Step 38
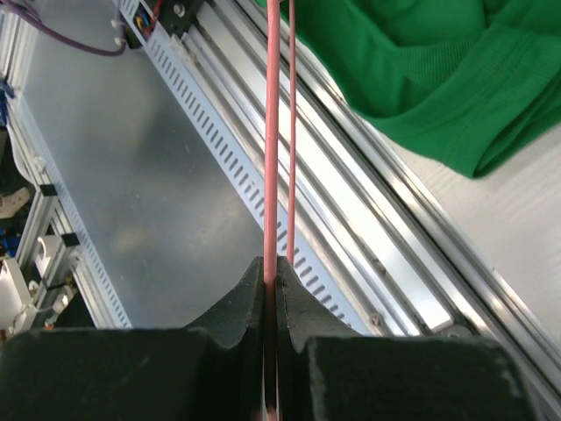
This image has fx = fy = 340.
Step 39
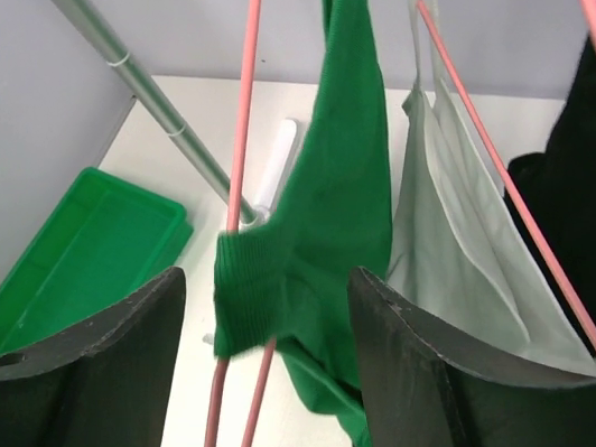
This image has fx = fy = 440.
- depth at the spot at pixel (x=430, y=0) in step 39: 0.306 m
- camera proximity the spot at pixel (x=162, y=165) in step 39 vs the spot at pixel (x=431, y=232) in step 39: The spot at pixel (x=431, y=232) in step 39
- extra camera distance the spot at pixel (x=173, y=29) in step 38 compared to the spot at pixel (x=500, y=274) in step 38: 0.162 m
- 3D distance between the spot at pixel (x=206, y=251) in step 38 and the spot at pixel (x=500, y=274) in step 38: 0.315 m
